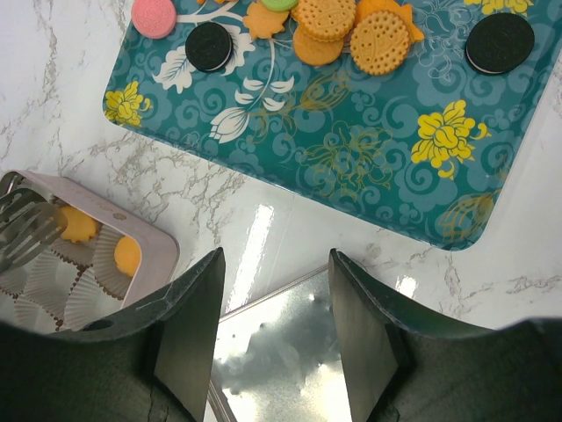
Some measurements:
Q: Does pixel (313,157) sit beyond the 22cm mark from the camera?
A: yep
Q: In terms of distance to the camera, which is greater: pixel (116,147) or pixel (313,252)? Reply in plain English.
A: Pixel (116,147), by depth.
Q: Quick one: pixel (371,237) nearer the lens than pixel (87,165)?
A: yep
